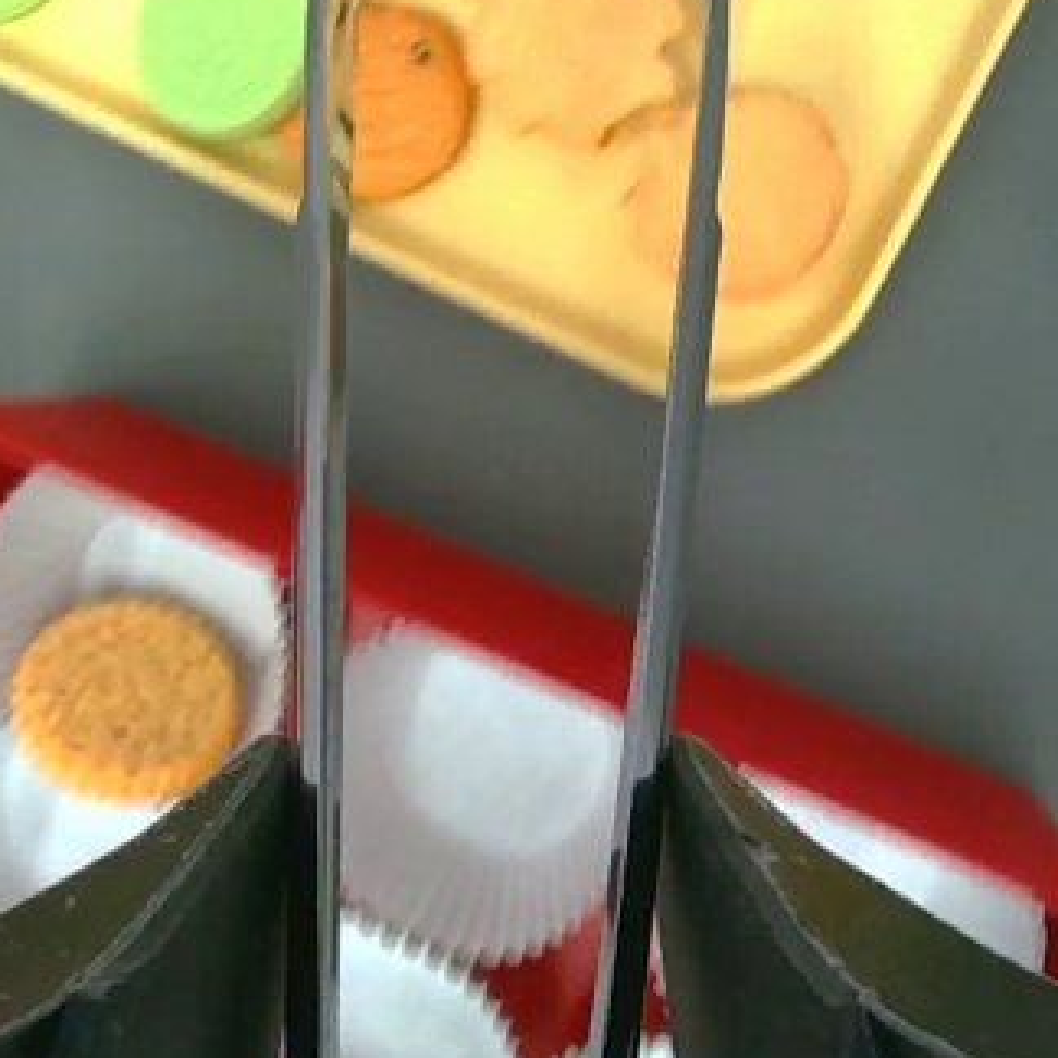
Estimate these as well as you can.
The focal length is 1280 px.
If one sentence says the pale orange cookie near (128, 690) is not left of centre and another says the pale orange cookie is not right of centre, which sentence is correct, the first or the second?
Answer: the second
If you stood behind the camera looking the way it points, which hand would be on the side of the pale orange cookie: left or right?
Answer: left
